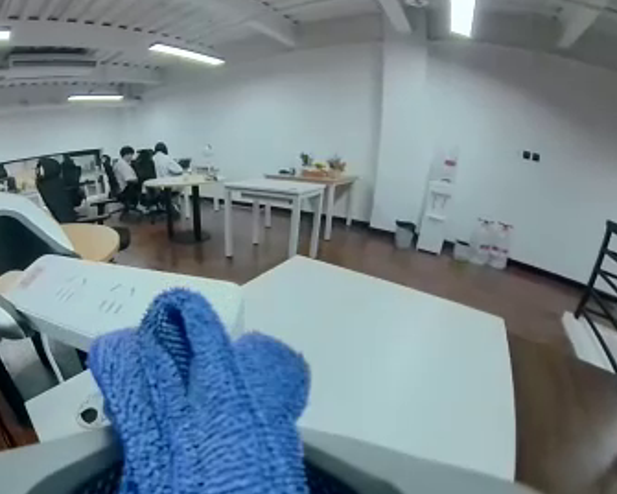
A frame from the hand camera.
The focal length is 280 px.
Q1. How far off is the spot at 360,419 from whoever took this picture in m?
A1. 0.35

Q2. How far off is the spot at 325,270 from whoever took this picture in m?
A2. 0.81

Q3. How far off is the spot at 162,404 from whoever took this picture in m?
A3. 0.06

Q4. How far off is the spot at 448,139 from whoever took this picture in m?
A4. 3.37

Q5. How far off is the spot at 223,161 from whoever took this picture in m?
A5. 4.74

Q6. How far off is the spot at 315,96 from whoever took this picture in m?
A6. 3.95

